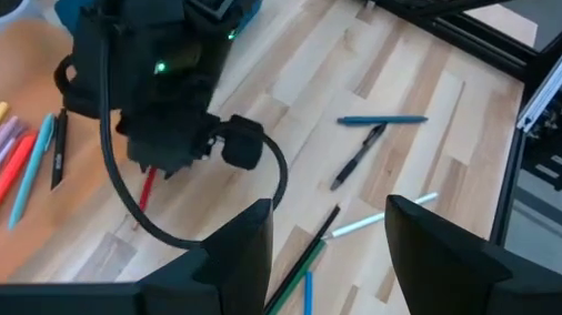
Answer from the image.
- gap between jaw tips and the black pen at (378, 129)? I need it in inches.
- Looks like 16.8 inches.
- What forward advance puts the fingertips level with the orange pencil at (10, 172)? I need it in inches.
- Roughly 10.0 inches ahead of the tips.
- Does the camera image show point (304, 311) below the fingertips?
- Yes.
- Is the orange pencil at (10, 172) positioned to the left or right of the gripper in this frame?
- Left, that's it.
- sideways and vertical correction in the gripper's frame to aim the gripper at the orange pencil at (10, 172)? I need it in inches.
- Shift 12.5 inches left and 3.9 inches down.
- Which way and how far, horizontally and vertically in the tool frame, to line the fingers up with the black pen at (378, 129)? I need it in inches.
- Move the gripper 4.3 inches right and 3.7 inches down.
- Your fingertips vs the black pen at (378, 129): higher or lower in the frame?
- In the frame, the fingertips appear lower than the black pen at (378, 129).
